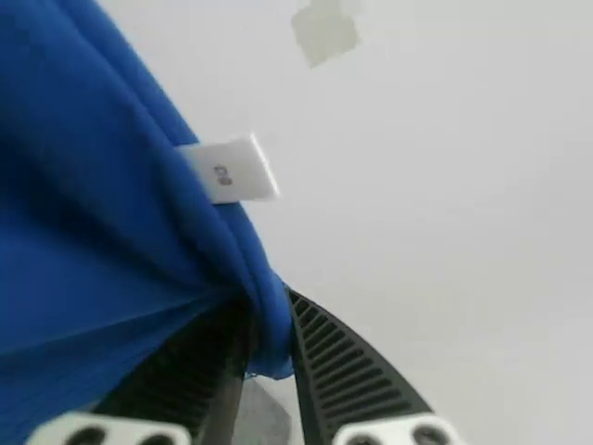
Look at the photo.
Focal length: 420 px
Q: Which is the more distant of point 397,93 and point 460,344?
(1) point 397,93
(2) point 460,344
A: 2
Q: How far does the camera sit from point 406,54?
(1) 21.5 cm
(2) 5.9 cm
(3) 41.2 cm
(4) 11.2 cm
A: 3
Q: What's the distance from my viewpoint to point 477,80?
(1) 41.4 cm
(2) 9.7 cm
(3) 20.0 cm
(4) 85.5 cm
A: 1
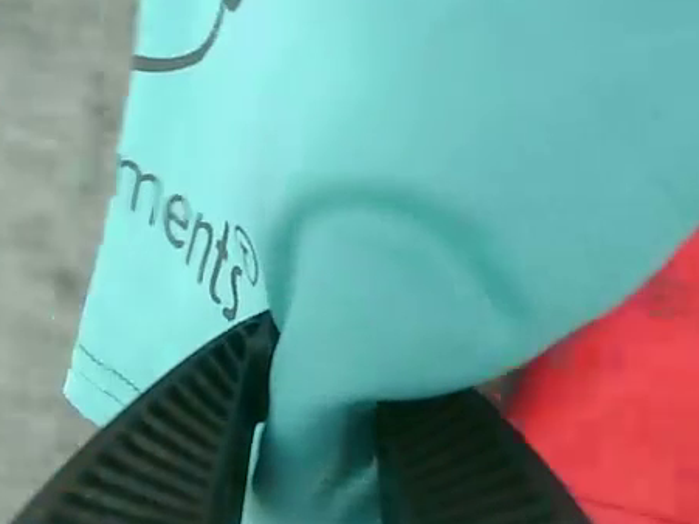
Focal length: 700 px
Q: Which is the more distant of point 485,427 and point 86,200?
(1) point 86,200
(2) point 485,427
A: 1
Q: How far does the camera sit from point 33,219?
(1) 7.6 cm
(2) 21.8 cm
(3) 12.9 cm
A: 2
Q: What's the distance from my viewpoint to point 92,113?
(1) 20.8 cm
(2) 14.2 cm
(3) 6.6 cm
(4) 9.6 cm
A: 1
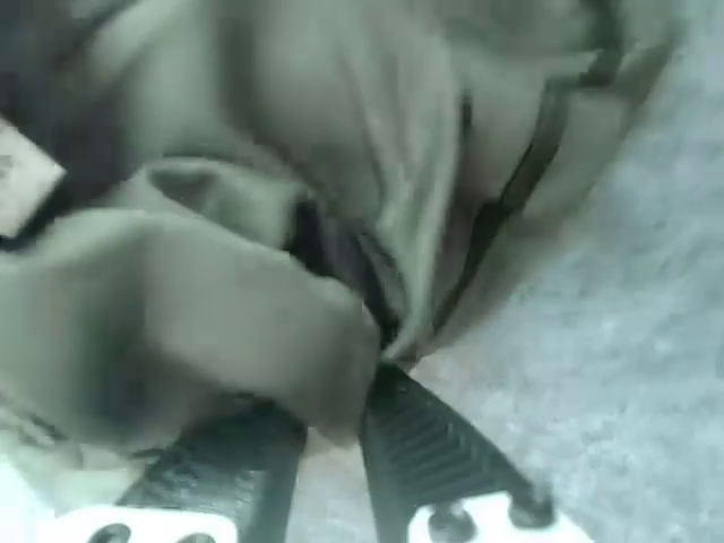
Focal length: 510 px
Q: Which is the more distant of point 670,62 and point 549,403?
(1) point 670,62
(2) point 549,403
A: 2
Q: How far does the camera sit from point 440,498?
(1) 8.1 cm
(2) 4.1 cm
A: 1
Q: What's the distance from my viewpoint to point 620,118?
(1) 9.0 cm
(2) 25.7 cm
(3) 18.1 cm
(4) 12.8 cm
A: 4
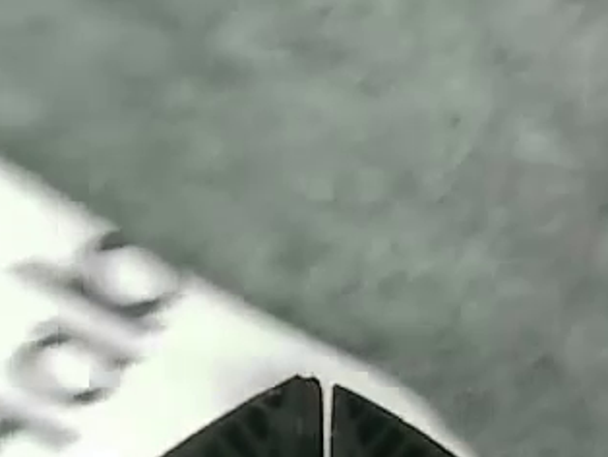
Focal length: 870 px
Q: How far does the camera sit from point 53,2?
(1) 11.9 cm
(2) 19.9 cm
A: 1
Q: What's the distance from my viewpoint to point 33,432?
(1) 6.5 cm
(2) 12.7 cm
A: 2
